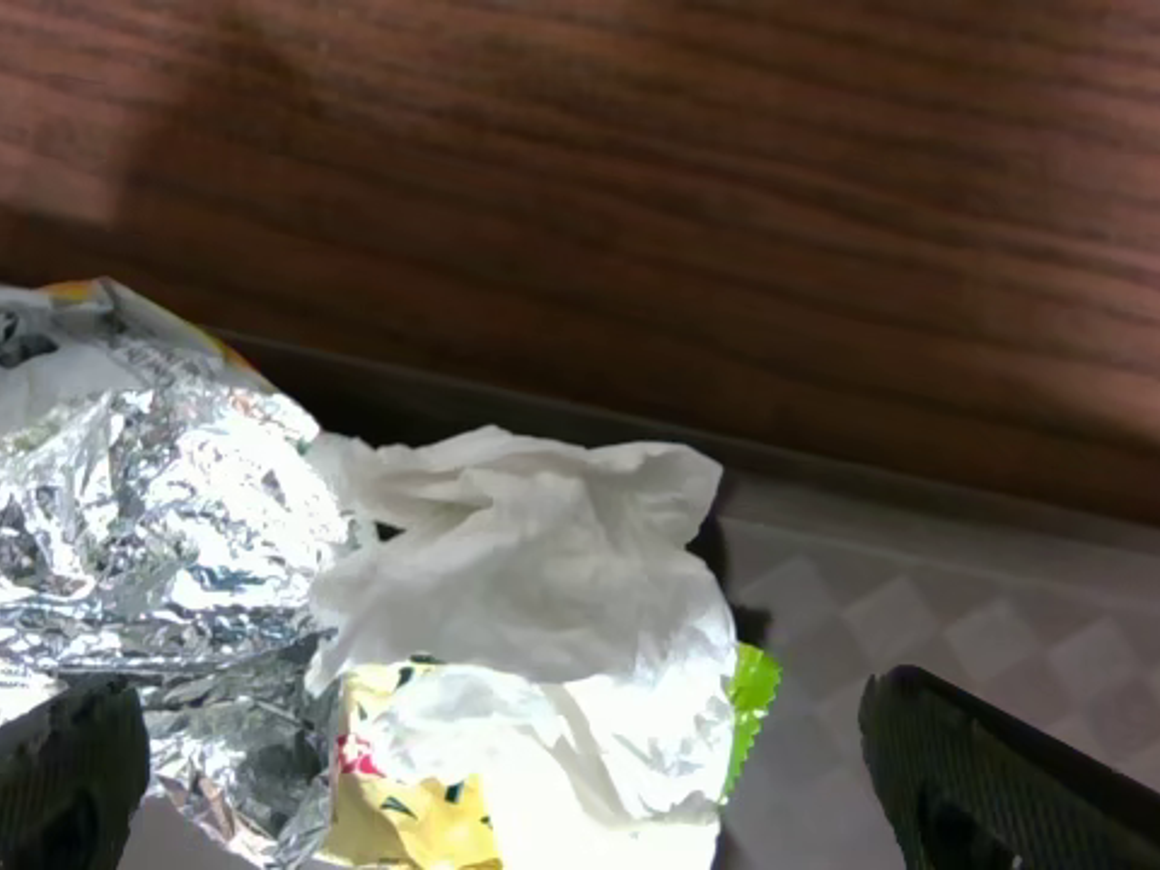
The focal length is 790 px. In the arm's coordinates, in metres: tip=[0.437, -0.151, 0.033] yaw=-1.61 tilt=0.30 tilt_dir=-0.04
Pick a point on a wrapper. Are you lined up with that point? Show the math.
Wrapper: at (131, 528)
Spot straight below the gripper: (493, 681)
Offset right in the picture ≈ -0.047 m
Offset up in the picture ≈ 0.021 m
Picture right, in the arm's axes = (cos(yaw), sin(yaw)) = (cos(-1.61), sin(-1.61)) = (-0.039, -0.999)
Picture up, in the arm's axes = (-sin(yaw), cos(yaw)) = (0.999, -0.039)
Move = offset right × picture right + offset up × picture up = -0.047 × (-0.039, -0.999) + 0.021 × (0.999, -0.039) = (0.023, 0.046) m
New position = tip + move = (0.437, -0.151) + (0.023, 0.046) = (0.460, -0.105) m
Distance to move = √(0.023² + 0.046²) = 0.051 m
Lined up (within 0.02 m)? 0.051 ≥ 0.02, so no
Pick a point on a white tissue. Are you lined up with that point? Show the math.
White tissue: at (537, 581)
Spot straight below the gripper: (493, 681)
Offset right in the picture ≈ 0.005 m
Offset up in the picture ≈ 0.015 m
Picture right, in the arm's axes = (cos(yaw), sin(yaw)) = (cos(-1.61), sin(-1.61)) = (-0.039, -0.999)
Picture up, in the arm's axes = (-sin(yaw), cos(yaw)) = (0.999, -0.039)
Move = offset right × picture right + offset up × picture up = 0.005 × (-0.039, -0.999) + 0.015 × (0.999, -0.039) = (0.015, -0.006) m
New position = tip + move = (0.437, -0.151) + (0.015, -0.006) = (0.452, -0.157) m
Distance to move = √(0.015² + (-0.006)²) = 0.016 m
Lined up (within 0.02 m)? 0.016 < 0.02, so yes
